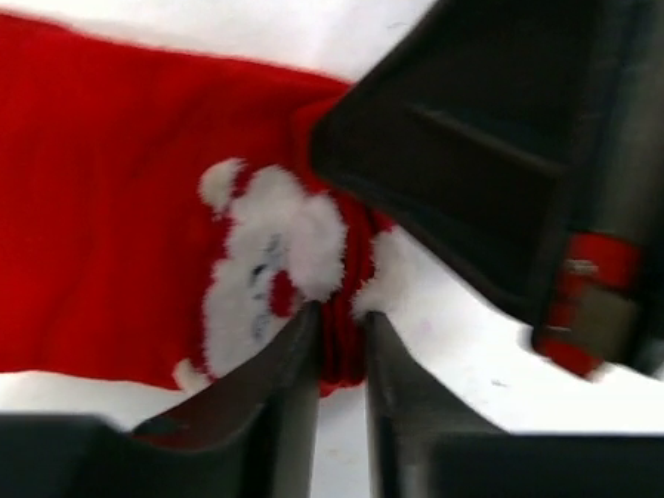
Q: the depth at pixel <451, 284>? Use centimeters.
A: 18.5 cm or so.
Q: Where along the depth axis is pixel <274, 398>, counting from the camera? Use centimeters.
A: Approximately 8.8 cm.
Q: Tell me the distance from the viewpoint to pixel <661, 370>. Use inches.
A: It's about 2.8 in away.
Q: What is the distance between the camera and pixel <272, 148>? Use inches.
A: Somewhere near 6.1 in.
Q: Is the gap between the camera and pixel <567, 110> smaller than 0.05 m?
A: No
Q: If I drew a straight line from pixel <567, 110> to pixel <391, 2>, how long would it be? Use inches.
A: About 3.5 in apart.
